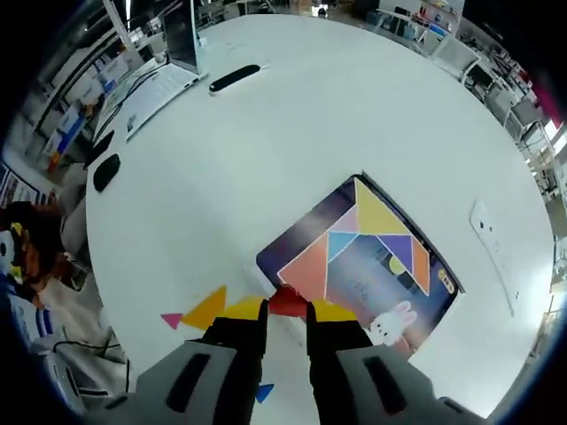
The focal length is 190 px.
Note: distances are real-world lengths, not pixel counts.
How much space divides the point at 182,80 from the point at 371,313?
1.872 ft

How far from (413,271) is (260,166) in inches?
8.14

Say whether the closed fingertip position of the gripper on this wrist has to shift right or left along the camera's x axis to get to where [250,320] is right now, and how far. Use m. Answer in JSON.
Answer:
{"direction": "left", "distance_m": 0.029}

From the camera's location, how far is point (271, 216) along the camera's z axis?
0.200 meters

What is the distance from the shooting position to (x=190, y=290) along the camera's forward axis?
180 millimetres

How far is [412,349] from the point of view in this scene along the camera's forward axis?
0.385ft

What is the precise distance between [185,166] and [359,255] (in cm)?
25.0

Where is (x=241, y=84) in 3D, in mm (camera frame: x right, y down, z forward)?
(-88, -251, 293)

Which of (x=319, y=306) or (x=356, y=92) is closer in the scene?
(x=319, y=306)

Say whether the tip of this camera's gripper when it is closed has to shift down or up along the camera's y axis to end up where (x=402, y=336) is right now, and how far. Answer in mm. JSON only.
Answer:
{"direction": "down", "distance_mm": 63}

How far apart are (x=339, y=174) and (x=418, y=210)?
10.8cm

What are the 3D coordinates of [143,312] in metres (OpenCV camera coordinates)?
(-0.193, 0.134, 0.171)

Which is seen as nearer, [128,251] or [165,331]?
[165,331]

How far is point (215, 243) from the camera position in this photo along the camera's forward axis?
0.196 meters

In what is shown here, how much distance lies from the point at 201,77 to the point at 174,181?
293 millimetres

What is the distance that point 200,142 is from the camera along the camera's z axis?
24.8 cm

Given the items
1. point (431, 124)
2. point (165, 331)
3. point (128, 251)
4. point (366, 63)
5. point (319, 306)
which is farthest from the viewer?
point (366, 63)

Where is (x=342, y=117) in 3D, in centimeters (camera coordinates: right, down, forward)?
(8.1, -14.1, 24.0)

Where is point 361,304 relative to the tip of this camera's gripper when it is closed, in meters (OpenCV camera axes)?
(0.054, 0.024, 0.015)

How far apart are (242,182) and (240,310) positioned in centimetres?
15.9

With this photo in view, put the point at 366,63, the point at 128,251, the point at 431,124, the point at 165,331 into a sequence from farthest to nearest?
the point at 366,63, the point at 431,124, the point at 128,251, the point at 165,331

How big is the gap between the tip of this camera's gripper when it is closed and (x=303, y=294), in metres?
0.026

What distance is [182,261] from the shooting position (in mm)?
192

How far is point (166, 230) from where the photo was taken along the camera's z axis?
20.7 centimetres

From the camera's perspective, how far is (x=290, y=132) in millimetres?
236

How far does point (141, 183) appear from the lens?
23.9 centimetres

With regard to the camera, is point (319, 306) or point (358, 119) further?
point (358, 119)
